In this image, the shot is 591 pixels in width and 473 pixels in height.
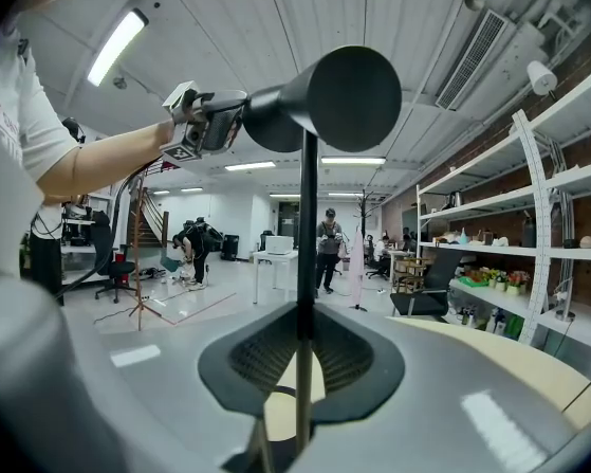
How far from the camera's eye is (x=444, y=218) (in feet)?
6.160

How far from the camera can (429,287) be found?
1.326 m

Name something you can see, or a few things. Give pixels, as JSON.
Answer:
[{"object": "pole", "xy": [305, 277]}]

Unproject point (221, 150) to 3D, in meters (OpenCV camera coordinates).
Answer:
(-0.149, -0.167, 0.277)

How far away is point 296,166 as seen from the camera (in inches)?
145.77

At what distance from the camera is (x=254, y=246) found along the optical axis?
17.177 ft

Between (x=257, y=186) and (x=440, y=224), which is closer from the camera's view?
(x=440, y=224)

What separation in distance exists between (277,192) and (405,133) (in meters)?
3.929

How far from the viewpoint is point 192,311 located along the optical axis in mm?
1878

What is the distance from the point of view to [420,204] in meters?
2.179

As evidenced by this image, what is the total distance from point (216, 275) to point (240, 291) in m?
1.190

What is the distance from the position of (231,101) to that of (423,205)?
3.050 m

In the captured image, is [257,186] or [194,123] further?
[257,186]

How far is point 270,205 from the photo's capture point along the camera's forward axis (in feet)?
17.088

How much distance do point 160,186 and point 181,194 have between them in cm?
115.7

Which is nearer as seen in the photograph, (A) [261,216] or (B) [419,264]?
(B) [419,264]

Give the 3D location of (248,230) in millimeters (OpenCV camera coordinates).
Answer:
(-1506, -198, 5082)

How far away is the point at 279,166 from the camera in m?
3.793
